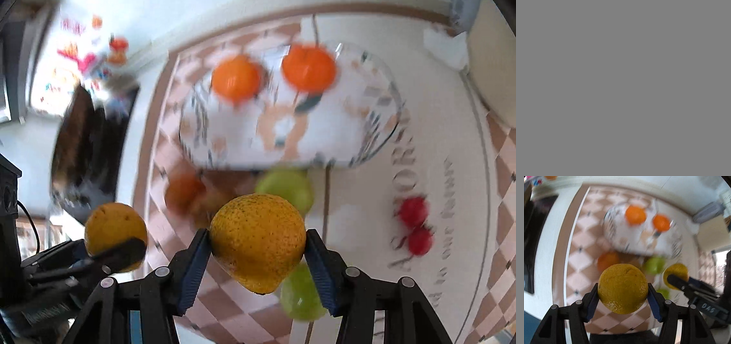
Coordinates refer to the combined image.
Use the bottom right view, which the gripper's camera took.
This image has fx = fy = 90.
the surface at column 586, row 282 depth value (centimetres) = 22.0
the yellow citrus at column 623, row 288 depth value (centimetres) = 8.1
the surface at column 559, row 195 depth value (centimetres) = 22.2
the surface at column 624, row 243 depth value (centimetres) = 24.5
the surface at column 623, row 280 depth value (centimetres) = 8.3
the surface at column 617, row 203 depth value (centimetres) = 27.9
